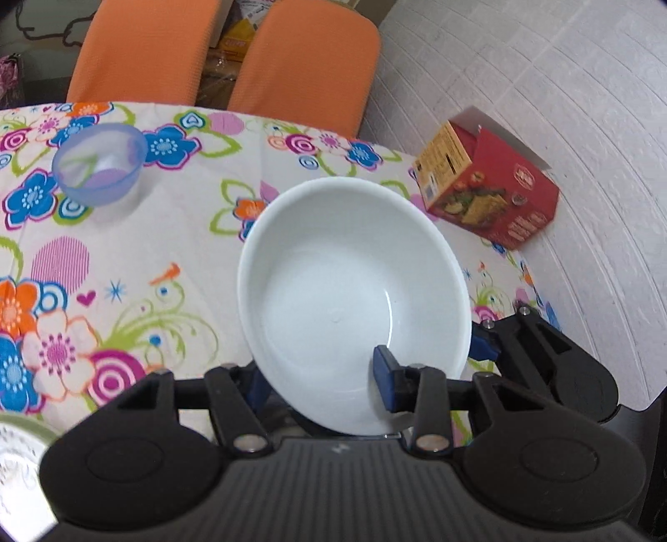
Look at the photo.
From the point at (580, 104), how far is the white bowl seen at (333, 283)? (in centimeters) about 61.1 centimeters
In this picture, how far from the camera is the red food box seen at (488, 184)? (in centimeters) about 40.1 centimeters
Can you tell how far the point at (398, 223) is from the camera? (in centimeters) about 15.1 centimeters
